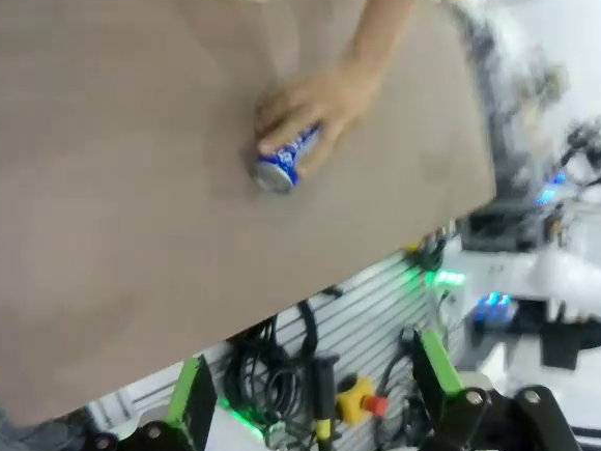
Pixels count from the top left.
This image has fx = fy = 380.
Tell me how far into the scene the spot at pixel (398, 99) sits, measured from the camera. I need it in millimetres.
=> Somewhere near 632 millimeters.
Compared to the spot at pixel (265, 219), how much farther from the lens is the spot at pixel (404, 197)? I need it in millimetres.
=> The spot at pixel (404, 197) is farther by 211 millimeters.
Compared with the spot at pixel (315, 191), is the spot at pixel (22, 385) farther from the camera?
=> no
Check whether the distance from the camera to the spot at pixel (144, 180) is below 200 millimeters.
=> no
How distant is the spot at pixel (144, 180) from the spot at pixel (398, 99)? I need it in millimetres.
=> 481 millimeters or so.
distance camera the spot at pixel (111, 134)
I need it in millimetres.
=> 300 millimeters.
